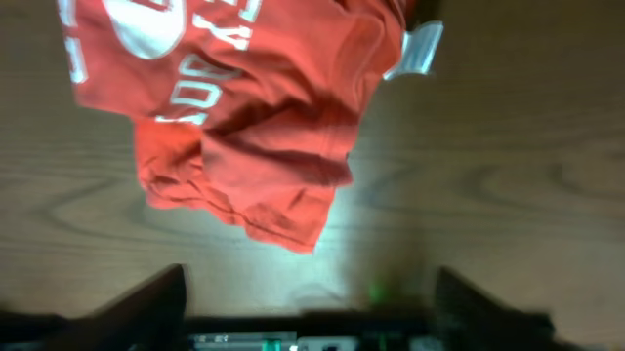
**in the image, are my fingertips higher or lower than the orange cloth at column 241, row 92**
Lower

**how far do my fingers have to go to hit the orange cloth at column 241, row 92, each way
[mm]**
Left: 47 millimetres; up: 32 millimetres; forward: 147 millimetres

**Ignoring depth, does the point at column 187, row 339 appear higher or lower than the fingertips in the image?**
Lower

